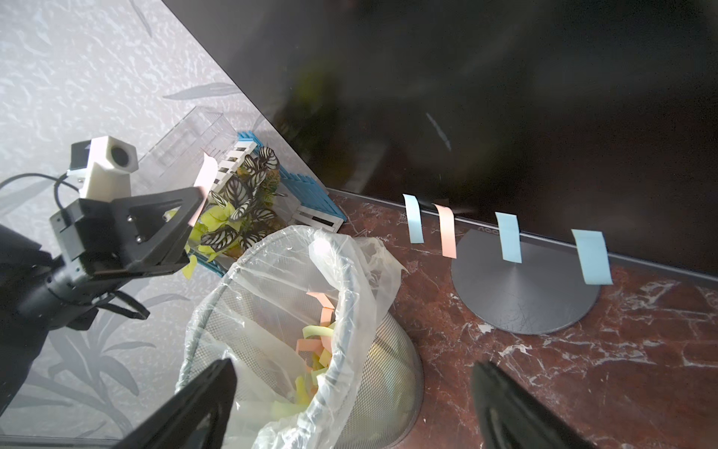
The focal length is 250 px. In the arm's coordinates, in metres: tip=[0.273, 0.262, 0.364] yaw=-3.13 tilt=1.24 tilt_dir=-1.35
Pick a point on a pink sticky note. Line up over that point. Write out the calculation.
Pink sticky note: at (445, 212)
Where the gripper would land: (497, 438)
Error right in the picture ≈ 0.034 m (measured parallel to the ground, though from here the point appears left of the landing spot)
Error up in the picture ≈ 0.195 m
Picture right, in the arm's axes = (cos(yaw), sin(yaw)) = (cos(-3.13), sin(-3.13)) = (-1.000, -0.012)
Picture up, in the arm's axes = (-sin(yaw), cos(yaw)) = (0.012, -1.000)
Move = error right × picture right + error up × picture up = 0.034 × (-1.000, -0.012) + 0.195 × (0.012, -1.000) = (-0.032, -0.195) m
New position = tip + move = (0.273, 0.262) + (-0.032, -0.195) = (0.241, 0.067) m
Length of the move = √((-0.032)² + (-0.195)²) = 0.198 m
Already lined up (within 0.02 m)? 0.198 ≥ 0.02, so no
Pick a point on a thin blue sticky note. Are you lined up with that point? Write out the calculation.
Thin blue sticky note: at (589, 239)
Where the gripper would land: (497, 438)
Error right in the picture ≈ 0.138 m
Error up in the picture ≈ 0.111 m
Picture right, in the arm's axes = (cos(yaw), sin(yaw)) = (cos(-3.13), sin(-3.13)) = (-1.000, -0.012)
Picture up, in the arm's axes = (-sin(yaw), cos(yaw)) = (0.012, -1.000)
Move = error right × picture right + error up × picture up = 0.138 × (-1.000, -0.012) + 0.111 × (0.012, -1.000) = (-0.137, -0.113) m
New position = tip + move = (0.273, 0.262) + (-0.137, -0.113) = (0.136, 0.149) m
Length of the move = √((-0.137)² + (-0.113)²) = 0.178 m
Lined up (within 0.02 m)? 0.178 ≥ 0.02, so no
